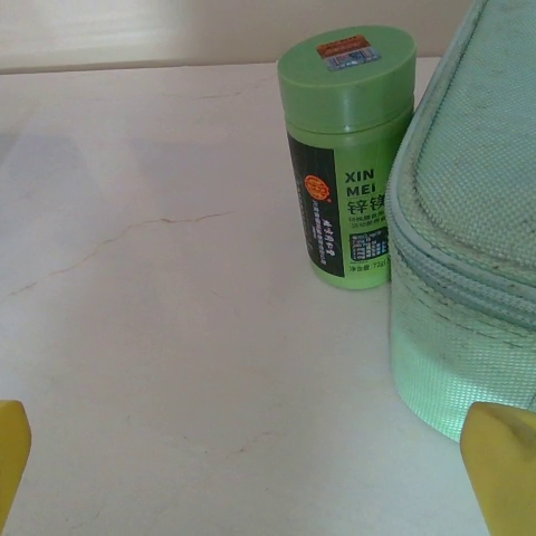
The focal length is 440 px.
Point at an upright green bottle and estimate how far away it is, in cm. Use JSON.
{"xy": [347, 156], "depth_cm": 16.2}
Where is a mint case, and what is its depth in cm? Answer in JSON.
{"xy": [509, 223], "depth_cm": 11.2}
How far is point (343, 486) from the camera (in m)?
0.158
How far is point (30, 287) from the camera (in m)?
0.274
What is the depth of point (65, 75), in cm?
53.6
